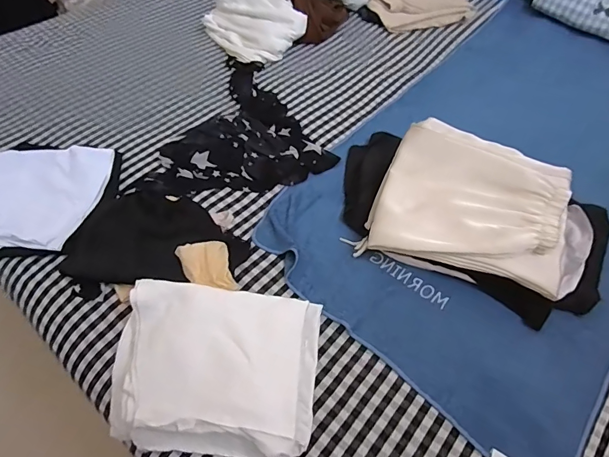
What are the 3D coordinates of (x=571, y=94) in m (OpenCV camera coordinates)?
(0.688, -0.344, 1.041)

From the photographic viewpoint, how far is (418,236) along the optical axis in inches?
28.19

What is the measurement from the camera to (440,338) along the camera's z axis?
2.146 feet

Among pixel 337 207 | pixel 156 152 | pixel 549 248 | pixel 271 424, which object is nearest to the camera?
pixel 271 424

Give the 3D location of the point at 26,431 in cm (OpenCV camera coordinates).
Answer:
(-102.1, 74.5, 152.4)

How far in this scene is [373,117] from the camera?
40.37 inches

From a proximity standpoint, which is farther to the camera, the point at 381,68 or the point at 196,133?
the point at 381,68

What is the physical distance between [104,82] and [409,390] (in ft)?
3.733

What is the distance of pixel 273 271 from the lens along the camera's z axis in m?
0.747

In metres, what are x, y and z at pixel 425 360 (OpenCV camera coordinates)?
(0.188, 0.204, 0.635)

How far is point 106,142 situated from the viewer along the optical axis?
38.31 inches

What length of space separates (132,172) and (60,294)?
0.298 m

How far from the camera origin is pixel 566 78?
1.081 metres

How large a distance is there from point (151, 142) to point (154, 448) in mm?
650

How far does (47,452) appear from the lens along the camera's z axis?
151.7 centimetres

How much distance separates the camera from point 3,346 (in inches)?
63.18

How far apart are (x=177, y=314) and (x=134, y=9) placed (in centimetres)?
126.3

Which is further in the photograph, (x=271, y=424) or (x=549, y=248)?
(x=549, y=248)

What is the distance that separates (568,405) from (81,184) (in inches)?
37.51

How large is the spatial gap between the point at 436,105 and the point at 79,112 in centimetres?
94.6

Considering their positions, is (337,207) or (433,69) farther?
(433,69)

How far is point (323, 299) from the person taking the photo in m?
0.717

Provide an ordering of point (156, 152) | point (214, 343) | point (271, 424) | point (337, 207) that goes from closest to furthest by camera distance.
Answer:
1. point (271, 424)
2. point (214, 343)
3. point (337, 207)
4. point (156, 152)
